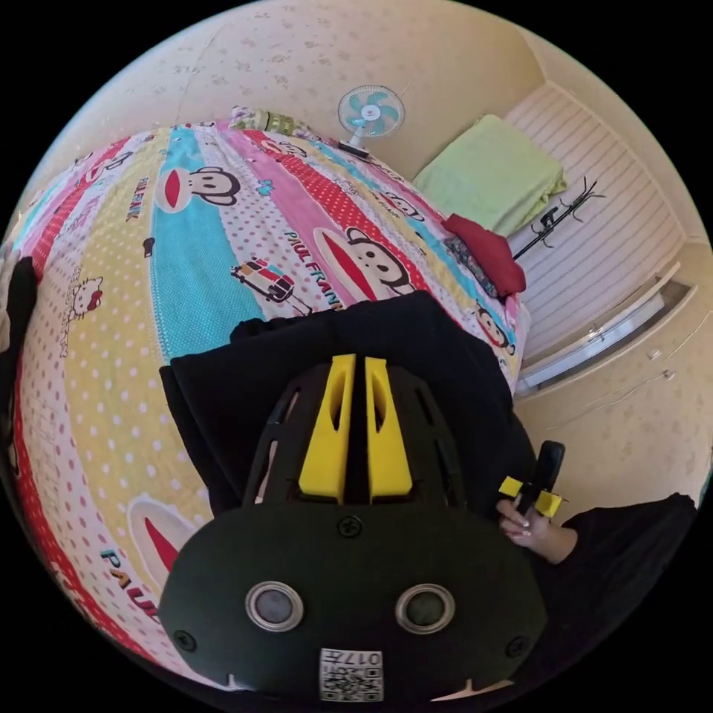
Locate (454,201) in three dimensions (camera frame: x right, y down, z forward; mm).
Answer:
(878, -1507, 1486)

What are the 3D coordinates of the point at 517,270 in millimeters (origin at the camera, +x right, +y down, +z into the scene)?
(649, -382, 667)

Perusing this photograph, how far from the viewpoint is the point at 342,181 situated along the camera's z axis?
0.504 metres

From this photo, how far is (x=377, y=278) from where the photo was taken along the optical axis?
1.139 feet

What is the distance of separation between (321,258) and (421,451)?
1.039ft

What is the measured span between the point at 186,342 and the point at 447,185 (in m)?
2.317

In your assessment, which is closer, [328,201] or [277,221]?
[277,221]

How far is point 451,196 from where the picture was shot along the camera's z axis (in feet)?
4.822

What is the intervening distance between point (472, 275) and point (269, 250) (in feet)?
2.262

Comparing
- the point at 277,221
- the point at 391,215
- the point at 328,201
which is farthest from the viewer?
the point at 391,215

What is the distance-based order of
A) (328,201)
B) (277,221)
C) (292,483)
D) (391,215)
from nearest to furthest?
(292,483) → (277,221) → (328,201) → (391,215)

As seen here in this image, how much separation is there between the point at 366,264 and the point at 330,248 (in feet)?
0.233

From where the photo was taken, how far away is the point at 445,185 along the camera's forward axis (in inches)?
56.79

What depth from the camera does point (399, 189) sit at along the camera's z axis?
0.790m

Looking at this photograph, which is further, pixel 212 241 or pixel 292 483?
pixel 212 241

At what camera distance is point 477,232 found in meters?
0.655

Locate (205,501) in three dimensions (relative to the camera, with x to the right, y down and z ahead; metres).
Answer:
(-0.115, 0.103, 0.109)

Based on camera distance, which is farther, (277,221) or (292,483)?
(277,221)

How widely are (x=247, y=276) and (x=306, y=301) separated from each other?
0.082 m

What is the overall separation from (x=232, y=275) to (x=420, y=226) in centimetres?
68.1

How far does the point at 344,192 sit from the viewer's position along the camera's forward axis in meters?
0.462

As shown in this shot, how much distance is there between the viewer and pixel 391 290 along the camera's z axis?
0.353 meters

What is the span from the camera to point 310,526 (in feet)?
0.148
